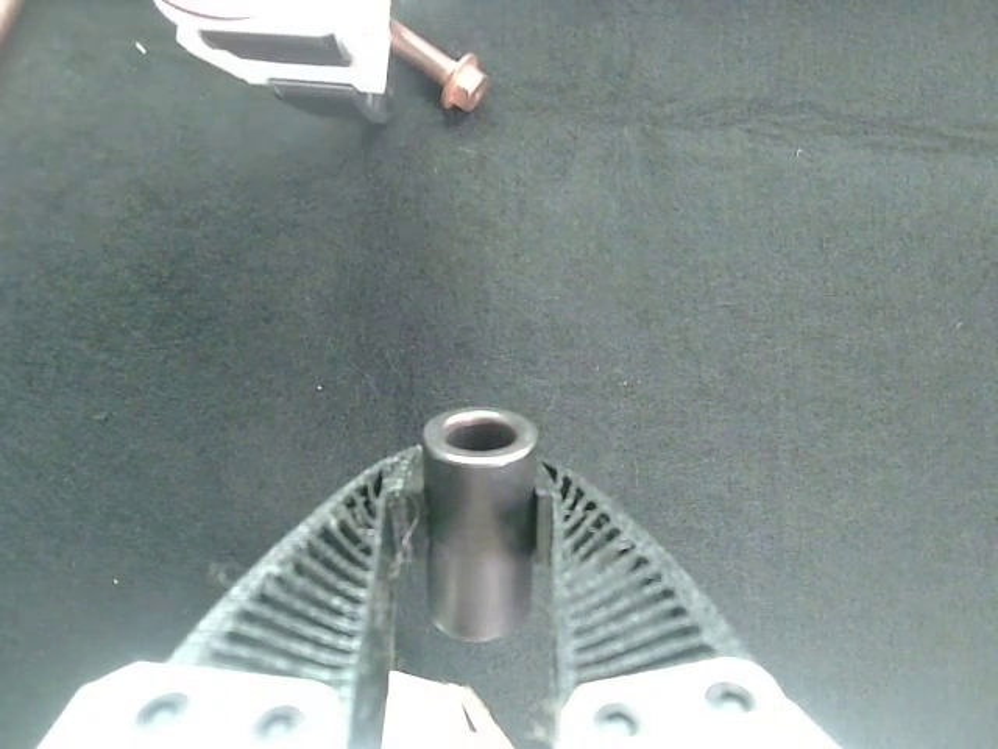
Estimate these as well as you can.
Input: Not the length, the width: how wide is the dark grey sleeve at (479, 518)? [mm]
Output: Something like 19 mm.
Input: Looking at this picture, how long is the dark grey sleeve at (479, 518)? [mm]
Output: Roughly 42 mm at its longest.
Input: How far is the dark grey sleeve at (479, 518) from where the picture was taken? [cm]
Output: 11.9 cm.
